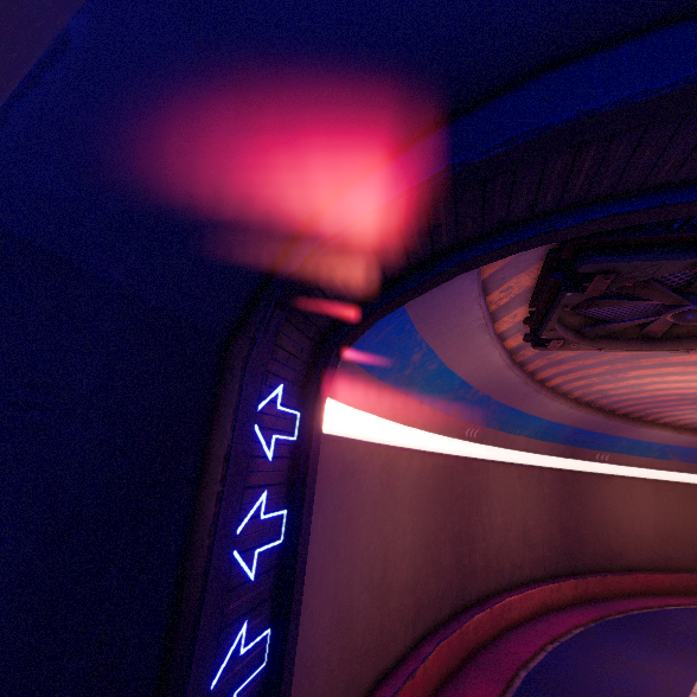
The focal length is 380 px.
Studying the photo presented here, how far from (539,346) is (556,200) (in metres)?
6.43

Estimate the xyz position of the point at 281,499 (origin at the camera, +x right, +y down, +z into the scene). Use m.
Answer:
(-0.94, 2.13, 5.45)

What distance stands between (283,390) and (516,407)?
1681 centimetres

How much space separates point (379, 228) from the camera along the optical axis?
14.4 ft

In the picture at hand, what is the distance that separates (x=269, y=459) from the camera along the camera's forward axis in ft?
16.7

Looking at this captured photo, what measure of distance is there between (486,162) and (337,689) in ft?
35.5

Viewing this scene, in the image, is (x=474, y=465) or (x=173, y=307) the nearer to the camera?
(x=173, y=307)

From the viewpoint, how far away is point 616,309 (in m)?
9.45

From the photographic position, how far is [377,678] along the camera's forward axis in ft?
35.6

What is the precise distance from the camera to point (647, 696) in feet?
47.1

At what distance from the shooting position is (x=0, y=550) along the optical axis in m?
2.22

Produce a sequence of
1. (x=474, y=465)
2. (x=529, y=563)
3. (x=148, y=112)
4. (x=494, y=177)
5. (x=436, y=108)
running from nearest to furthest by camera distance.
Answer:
(x=148, y=112), (x=436, y=108), (x=494, y=177), (x=474, y=465), (x=529, y=563)

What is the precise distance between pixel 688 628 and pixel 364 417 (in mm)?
25093

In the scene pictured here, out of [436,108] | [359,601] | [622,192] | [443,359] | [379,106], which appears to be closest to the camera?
[379,106]

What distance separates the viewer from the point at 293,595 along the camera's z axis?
535cm

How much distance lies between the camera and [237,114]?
296 cm

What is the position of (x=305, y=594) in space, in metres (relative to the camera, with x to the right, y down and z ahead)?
(-0.82, 4.70, 7.44)

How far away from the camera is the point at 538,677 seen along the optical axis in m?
14.9

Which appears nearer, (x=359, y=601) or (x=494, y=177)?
(x=494, y=177)

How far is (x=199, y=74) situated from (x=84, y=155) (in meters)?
0.98

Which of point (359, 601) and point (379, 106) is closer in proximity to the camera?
point (379, 106)

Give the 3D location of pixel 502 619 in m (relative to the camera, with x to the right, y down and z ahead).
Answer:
(7.23, 12.69, 18.23)

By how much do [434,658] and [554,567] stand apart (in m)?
14.6
